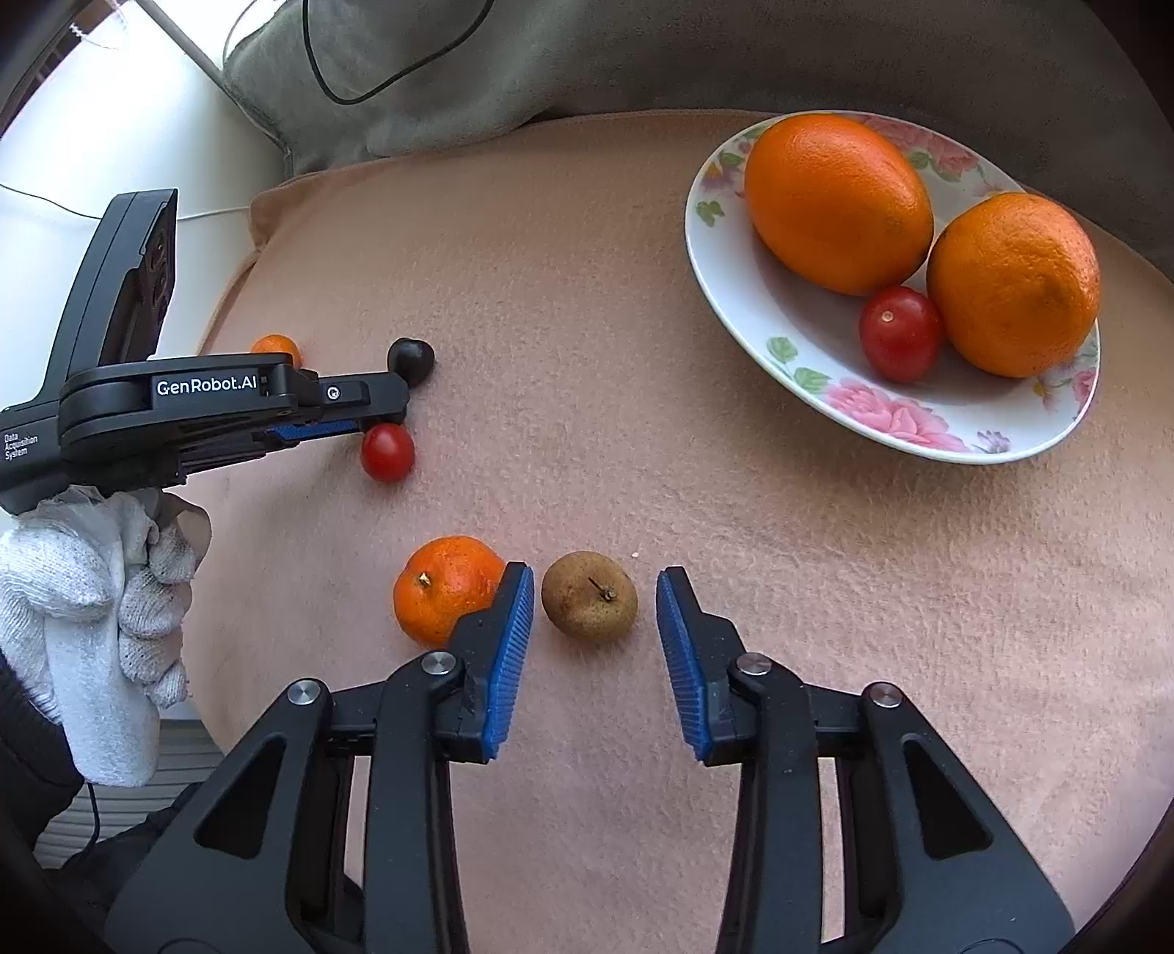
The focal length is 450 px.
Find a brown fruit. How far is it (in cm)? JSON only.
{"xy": [588, 594], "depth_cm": 12.2}
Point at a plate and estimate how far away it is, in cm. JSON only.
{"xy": [960, 415], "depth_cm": 10.6}
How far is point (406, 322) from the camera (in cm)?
21.9
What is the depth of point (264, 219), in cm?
32.1
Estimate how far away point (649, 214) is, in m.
0.190
